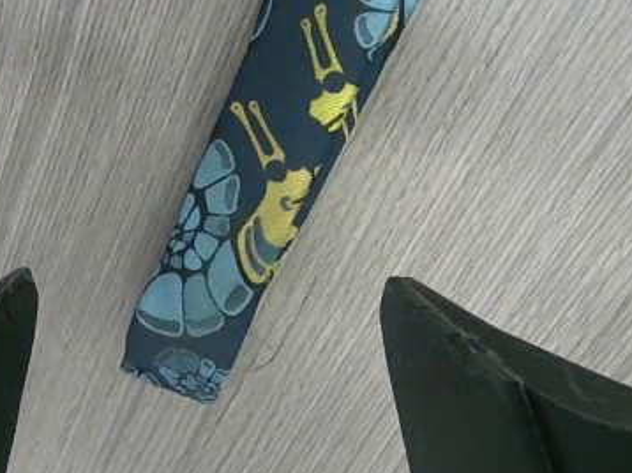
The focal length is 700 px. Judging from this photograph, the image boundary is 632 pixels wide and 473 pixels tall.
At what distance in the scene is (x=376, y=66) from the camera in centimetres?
18.6

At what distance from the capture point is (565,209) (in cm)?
21.5

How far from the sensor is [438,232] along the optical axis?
21.9 cm

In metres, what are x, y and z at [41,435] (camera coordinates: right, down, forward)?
(-0.106, 0.077, 0.261)

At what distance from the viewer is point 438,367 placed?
0.386 feet

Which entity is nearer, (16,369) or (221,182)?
(16,369)

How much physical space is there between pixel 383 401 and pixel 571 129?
11.0 cm

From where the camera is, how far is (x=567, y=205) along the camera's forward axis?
21.5 cm

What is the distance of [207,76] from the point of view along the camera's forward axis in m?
0.198

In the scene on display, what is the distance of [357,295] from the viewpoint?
0.754 ft

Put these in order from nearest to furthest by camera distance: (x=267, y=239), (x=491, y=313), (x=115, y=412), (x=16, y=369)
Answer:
(x=16, y=369)
(x=267, y=239)
(x=491, y=313)
(x=115, y=412)

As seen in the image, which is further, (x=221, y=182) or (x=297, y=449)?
(x=297, y=449)

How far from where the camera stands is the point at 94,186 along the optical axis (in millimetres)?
214

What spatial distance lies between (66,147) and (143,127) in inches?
1.03

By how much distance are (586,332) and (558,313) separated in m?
0.012

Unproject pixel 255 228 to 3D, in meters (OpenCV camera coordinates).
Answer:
(-0.018, -0.002, 0.201)

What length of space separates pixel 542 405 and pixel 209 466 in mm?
205

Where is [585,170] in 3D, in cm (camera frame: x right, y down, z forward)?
(7.7, -1.9, 21.0)

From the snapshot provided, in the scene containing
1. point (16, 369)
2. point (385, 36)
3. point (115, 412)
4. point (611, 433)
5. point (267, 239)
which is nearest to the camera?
point (611, 433)

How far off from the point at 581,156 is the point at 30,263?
0.177 m

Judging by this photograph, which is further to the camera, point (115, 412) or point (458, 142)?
point (115, 412)

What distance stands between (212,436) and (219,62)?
0.140 m

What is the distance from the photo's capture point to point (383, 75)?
197mm
